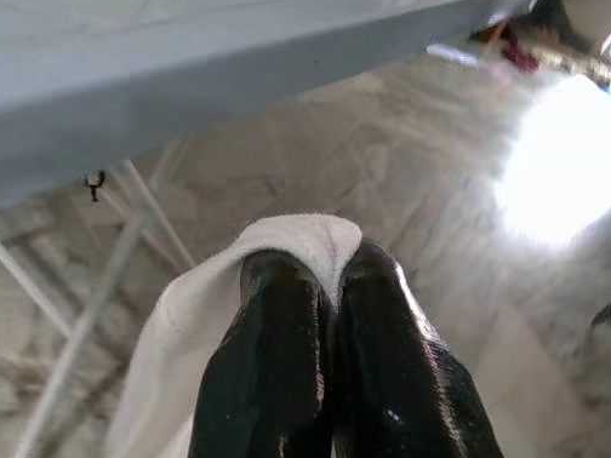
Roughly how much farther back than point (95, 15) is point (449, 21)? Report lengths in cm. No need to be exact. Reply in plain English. Relative to the camera, point (449, 21) is deeper than point (95, 15) by 17 centimetres.
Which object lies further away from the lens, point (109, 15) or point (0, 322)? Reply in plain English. Between point (109, 15) and point (0, 322), the object deeper in the scene is point (0, 322).
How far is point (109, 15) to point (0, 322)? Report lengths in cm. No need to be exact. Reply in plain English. Measured in 3D, the distance from point (109, 15) to point (0, 322) is 82 centimetres.
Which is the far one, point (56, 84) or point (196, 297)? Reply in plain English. From the camera's viewpoint, the farther of point (56, 84) and point (196, 297) is point (56, 84).
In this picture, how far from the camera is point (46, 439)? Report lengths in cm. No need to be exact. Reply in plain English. The camera is separated from point (46, 439) by 78 centimetres.
